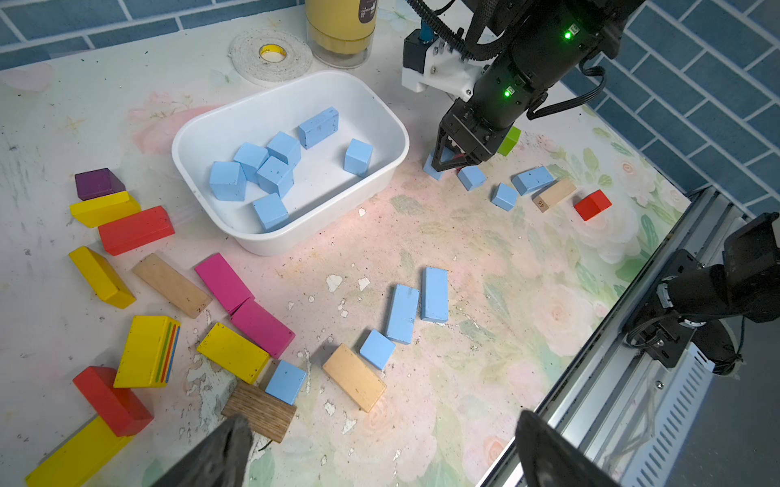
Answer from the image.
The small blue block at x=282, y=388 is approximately 2.8 centimeters in width.
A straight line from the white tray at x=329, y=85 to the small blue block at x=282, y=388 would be 33.9 centimeters long.
